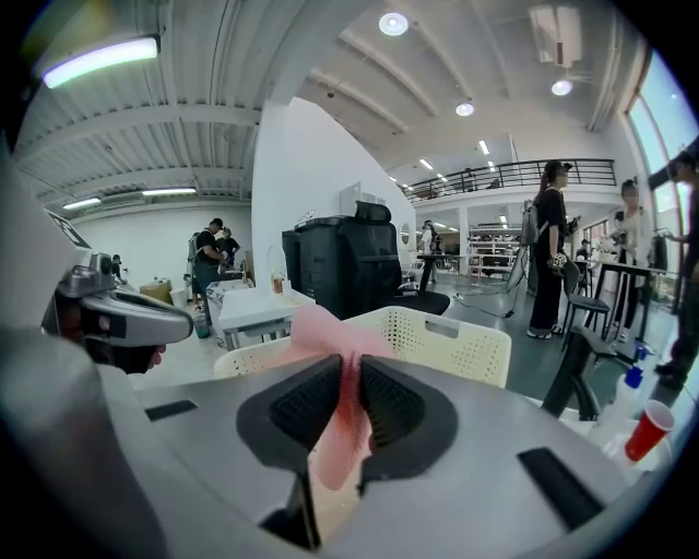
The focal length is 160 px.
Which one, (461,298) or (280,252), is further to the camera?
(461,298)

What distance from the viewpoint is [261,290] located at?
3.890 ft

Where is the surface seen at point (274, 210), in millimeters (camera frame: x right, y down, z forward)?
(-684, -601, 1353)

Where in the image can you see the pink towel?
(328,328)

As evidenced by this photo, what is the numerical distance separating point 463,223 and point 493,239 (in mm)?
1106

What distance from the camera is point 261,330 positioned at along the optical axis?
2.484 feet

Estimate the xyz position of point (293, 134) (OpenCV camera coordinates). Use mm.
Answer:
(-868, -2158, 1967)

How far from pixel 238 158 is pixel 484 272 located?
7.139 meters

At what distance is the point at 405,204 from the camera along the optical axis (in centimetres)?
401.8

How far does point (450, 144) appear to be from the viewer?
4.537 meters

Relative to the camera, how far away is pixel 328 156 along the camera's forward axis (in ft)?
8.052

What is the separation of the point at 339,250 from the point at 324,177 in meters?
1.920

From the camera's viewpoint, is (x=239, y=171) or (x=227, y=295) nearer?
(x=227, y=295)

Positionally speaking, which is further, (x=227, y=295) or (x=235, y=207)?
(x=235, y=207)

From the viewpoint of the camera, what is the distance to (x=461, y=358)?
254mm

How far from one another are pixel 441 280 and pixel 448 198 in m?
2.898

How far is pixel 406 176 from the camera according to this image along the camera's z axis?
6.471 m

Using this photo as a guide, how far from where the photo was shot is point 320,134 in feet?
7.554
